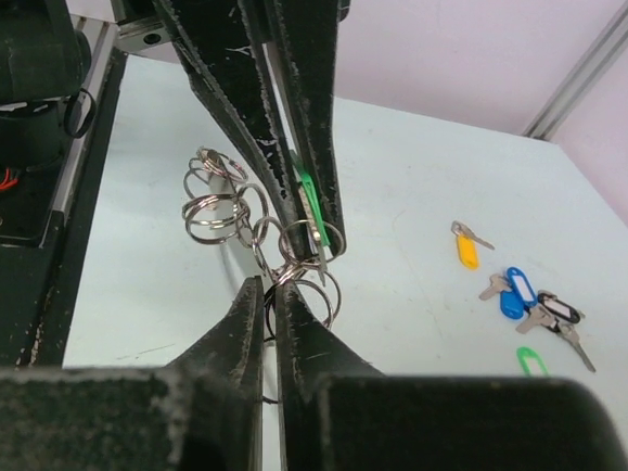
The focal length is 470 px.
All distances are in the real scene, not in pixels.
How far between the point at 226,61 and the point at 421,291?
1.269 ft

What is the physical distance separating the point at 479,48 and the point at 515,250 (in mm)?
351

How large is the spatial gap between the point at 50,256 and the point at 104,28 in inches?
15.65

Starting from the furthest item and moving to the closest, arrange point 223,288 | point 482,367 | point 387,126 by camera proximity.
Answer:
point 387,126, point 482,367, point 223,288

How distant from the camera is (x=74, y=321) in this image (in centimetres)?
31.8

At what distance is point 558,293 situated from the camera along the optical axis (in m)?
0.534

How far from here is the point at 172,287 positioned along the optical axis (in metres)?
0.367

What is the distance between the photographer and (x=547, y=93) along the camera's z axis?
2.696ft

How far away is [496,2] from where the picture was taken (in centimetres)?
68.7

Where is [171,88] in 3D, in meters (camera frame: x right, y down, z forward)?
(-0.175, -0.181, 0.558)

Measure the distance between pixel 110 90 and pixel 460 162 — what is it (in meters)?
0.466

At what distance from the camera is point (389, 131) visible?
0.661m

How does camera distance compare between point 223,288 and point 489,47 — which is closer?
point 223,288

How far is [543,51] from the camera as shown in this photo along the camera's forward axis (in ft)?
2.490

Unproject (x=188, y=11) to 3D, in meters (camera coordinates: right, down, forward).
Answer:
(-0.028, -0.049, 0.099)

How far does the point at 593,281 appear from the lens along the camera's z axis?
0.574 metres

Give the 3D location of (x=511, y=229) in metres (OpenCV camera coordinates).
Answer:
(0.238, -0.007, 0.590)

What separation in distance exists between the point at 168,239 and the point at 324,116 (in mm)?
309

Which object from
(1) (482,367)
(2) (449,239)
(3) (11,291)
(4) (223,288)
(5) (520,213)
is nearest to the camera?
(3) (11,291)

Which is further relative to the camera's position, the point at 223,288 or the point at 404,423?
the point at 223,288

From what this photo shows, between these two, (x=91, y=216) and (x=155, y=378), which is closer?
(x=155, y=378)

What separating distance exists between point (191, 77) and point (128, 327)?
23.2 cm

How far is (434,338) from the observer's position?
426 millimetres
